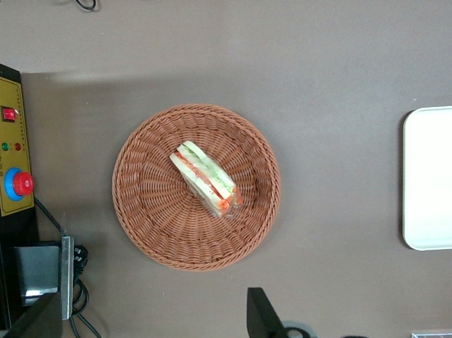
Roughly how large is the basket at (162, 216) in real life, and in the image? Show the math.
Actual size: about 29.1 cm
Opposite edges: (112, 187), (279, 187)
Size in the image = 279 - 112 = 167 px
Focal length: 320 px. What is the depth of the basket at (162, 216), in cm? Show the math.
Distance = focal length * actual size / size in the image = 320 * 29.1 / 167 = 55.8 cm
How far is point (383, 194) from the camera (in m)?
0.59
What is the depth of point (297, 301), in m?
0.62
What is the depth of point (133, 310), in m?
0.64
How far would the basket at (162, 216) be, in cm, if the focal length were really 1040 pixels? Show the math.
Distance = focal length * actual size / size in the image = 1040 * 29.1 / 167 = 181.2 cm
